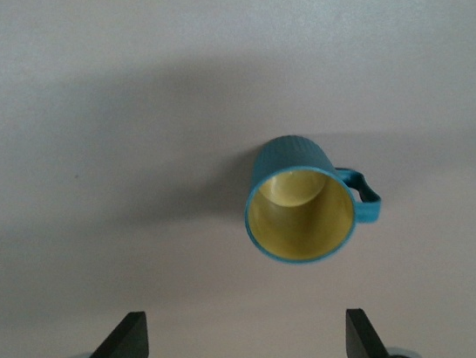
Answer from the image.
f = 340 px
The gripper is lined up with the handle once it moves 3.5 inches to the right and 1.3 inches up.
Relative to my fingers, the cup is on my right.
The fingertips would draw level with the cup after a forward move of 6.8 inches.
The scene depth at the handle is 10.6 inches.
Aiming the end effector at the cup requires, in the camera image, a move up.
